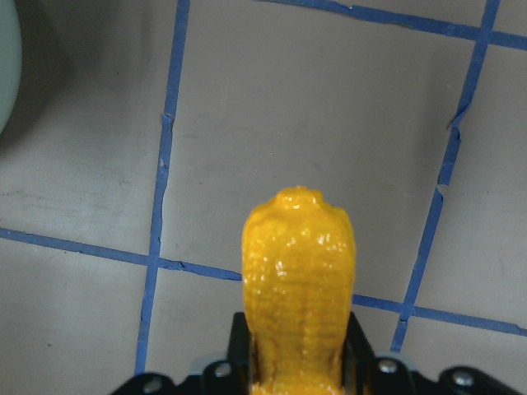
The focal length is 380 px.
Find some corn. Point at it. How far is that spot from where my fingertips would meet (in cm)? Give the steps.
Where the fingertips would meet: at (293, 335), depth ≈ 16.0 cm
Corn: at (297, 239), depth ≈ 13.7 cm
Forward = object depth - fingertip depth = 13.7 - 16.0 = -2.3 cm
Right of the fingertips ≈ 0.0 cm
Down from the fingertips ≈ -4.3 cm
Total distance = √(forward² + right² + down²) = √((-2.3)² + 0.0² + (-4.3)²) = 4.9 cm
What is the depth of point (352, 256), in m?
0.143
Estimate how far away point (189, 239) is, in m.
0.344
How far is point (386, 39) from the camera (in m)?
0.297
